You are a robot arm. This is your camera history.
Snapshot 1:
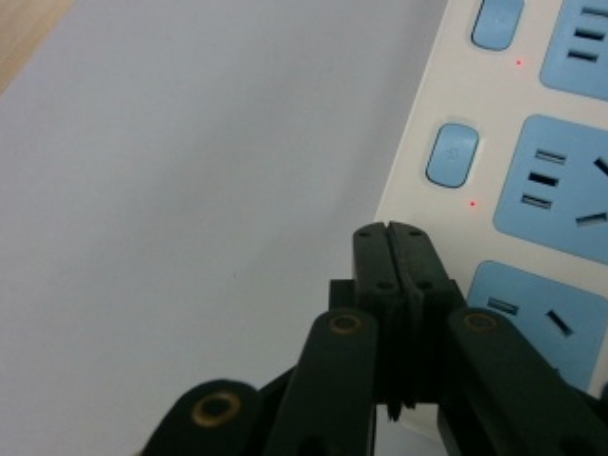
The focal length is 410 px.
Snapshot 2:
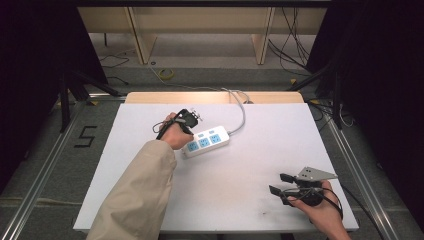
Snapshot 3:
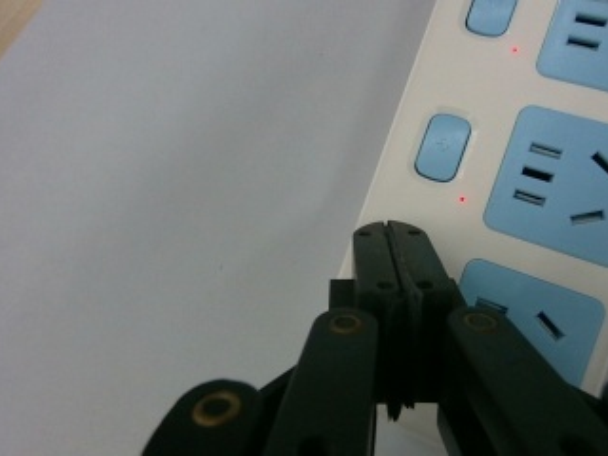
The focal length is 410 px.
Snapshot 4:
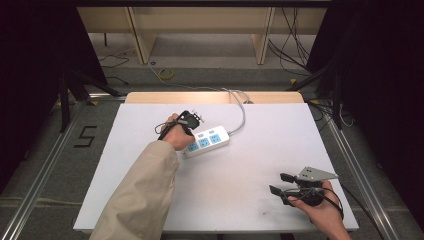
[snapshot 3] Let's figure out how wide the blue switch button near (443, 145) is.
0.01 meters
